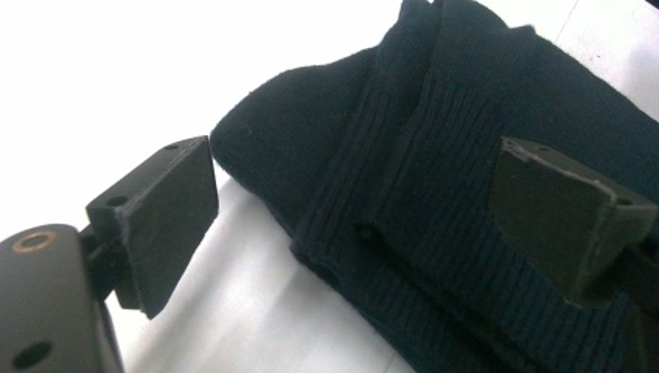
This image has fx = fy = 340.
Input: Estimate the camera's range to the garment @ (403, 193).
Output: The garment @ (403, 193) sits about 0.105 meters away.
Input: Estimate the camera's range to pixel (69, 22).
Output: Pixel (69, 22) sits about 0.146 meters away.
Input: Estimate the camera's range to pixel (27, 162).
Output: Pixel (27, 162) sits about 0.122 meters away.
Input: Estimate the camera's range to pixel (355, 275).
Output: Pixel (355, 275) sits about 0.103 meters away.
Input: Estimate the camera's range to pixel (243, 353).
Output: Pixel (243, 353) sits about 0.116 meters away.
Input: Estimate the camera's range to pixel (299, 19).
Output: Pixel (299, 19) sits about 0.180 meters away.
